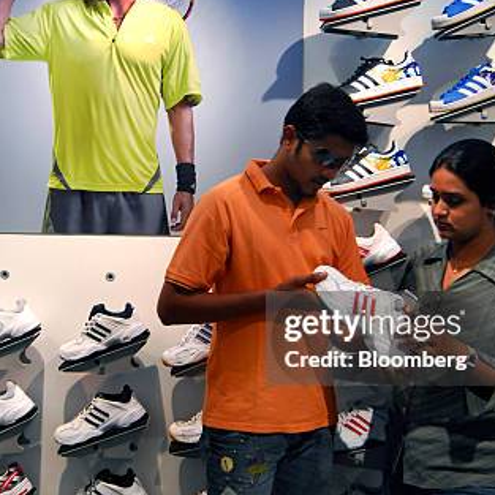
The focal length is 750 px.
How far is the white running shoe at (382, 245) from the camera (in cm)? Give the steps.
Edges: (374, 225), (399, 257)
True size across the view ≈ 17.4 cm
Apparent size = √((399 - 374)² + (257 - 225)²) = 41 px
Depth = focal length · true size / apparent size = 750 · 17.4 / 41 = 318.3 cm
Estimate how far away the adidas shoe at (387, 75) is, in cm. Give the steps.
Edges: (342, 88), (421, 71)
True size across the view ≈ 34.7 cm
Apparent size = √((421 - 342)² + (88 - 71)²) = 81 px
Depth = focal length · true size / apparent size = 750 · 34.7 / 81 = 321.3 cm
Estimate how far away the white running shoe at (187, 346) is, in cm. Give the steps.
Edges: (166, 366), (211, 324)
True size across the view ≈ 26.6 cm
Apparent size = √((211 - 166)² + (366 - 324)²) = 62 px
Depth = focal length · true size / apparent size = 750 · 26.6 / 62 = 321.8 cm
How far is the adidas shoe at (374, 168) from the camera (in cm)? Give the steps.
Edges: (324, 188), (411, 168)
True size across the view ≈ 38.6 cm
Apparent size = √((411 - 324)² + (188 - 168)²) = 89 px
Depth = focal length · true size / apparent size = 750 · 38.6 / 89 = 325.3 cm
